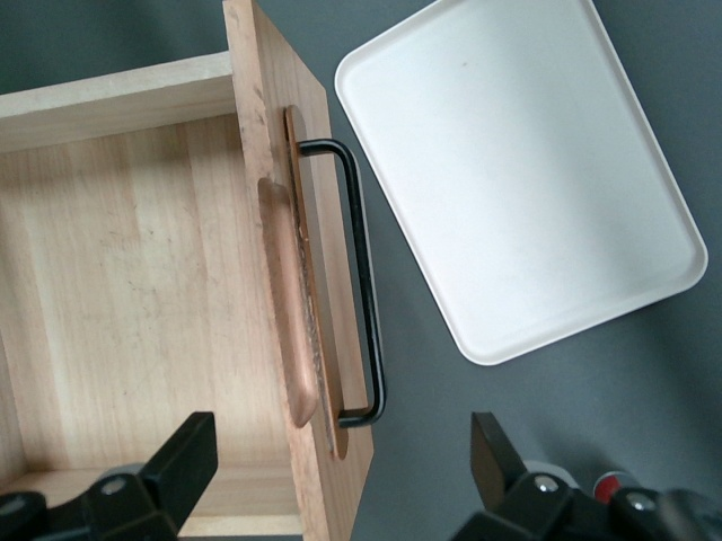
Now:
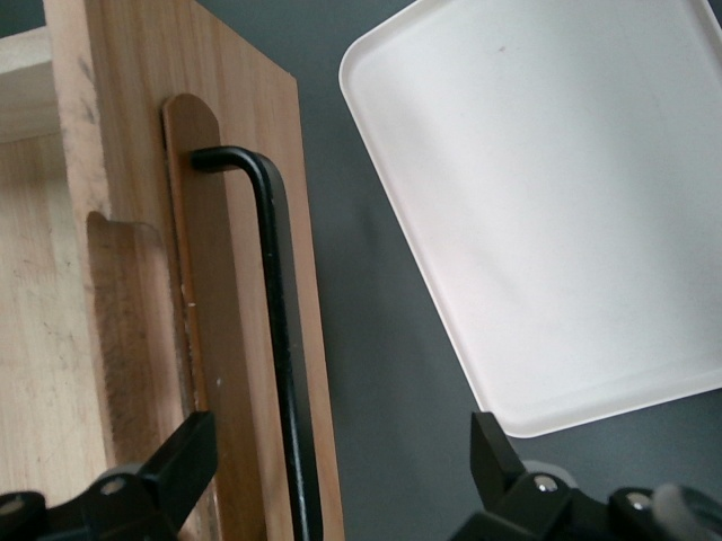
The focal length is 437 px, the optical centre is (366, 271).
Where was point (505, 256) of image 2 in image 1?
[472, 225]
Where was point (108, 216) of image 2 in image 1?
[273, 180]
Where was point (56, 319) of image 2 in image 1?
[141, 277]
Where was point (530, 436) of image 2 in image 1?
[495, 363]
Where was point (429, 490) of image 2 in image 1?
[418, 417]
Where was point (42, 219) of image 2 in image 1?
[127, 198]
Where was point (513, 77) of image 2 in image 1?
[474, 85]
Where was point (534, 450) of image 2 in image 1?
[498, 375]
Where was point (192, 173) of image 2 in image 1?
[300, 155]
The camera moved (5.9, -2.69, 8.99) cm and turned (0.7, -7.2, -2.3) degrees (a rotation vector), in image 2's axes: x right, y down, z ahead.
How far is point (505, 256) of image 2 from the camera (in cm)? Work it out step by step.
Same point in image 1: (472, 225)
Lens distortion: small
Corrected for the turn = (472, 225) rotated by (-0.7, 7.2, 2.3) degrees = (534, 234)
Shift in x = 534 - 505 = 29 px
Pixels from centre = 534 - 366 = 168 px
Depth = (focal length · move right - pixels from centre · move ahead) / shift = (437 · 5.9 - 168 · 8.99) / 29 = (2578.3 - 1510.32) / 29 = 1067.98 / 29 = 36.8 cm
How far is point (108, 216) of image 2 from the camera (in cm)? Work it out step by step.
Same point in image 1: (273, 180)
Lens distortion: small
Corrected for the turn = (273, 180) rotated by (-0.7, 7.2, 2.3) degrees = (333, 185)
Shift in x = 333 - 108 = 225 px
Pixels from centre = 333 - 366 = -33 px
Depth = (focal length · move right - pixels from centre · move ahead) / shift = (437 · 5.9 - (-33) · 8.99) / 225 = (2578.3 - (-296.67)) / 225 = 2874.97 / 225 = 12.8 cm
